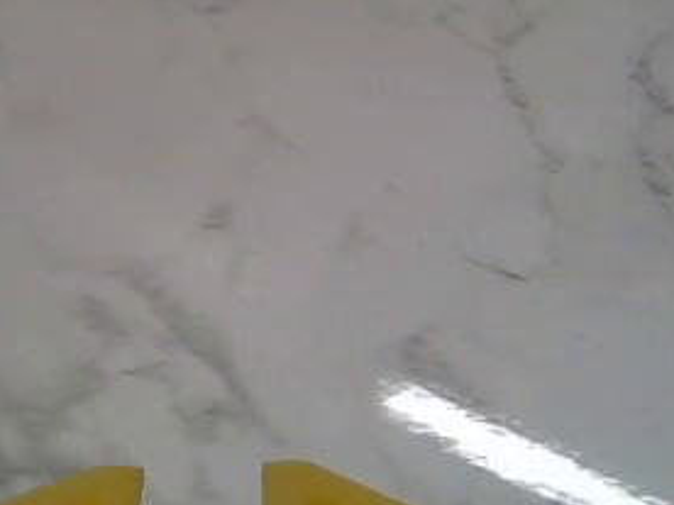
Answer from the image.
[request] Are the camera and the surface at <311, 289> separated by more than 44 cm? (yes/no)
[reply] no
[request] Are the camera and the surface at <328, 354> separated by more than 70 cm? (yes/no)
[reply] no
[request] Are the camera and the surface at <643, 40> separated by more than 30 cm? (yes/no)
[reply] no
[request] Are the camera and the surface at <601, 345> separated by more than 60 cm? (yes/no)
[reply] no
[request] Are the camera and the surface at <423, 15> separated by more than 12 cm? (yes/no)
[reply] yes
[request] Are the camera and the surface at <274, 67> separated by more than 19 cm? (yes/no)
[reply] yes
